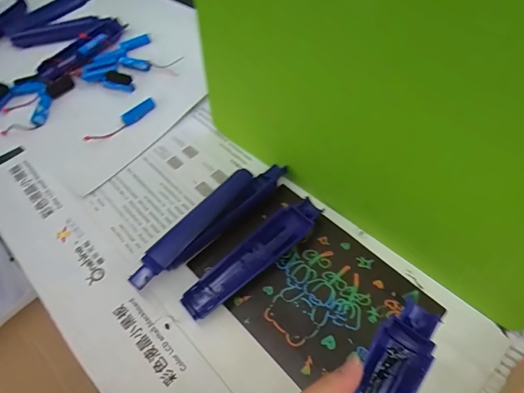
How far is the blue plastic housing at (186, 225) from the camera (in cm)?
39.8
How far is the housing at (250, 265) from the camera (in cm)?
37.5
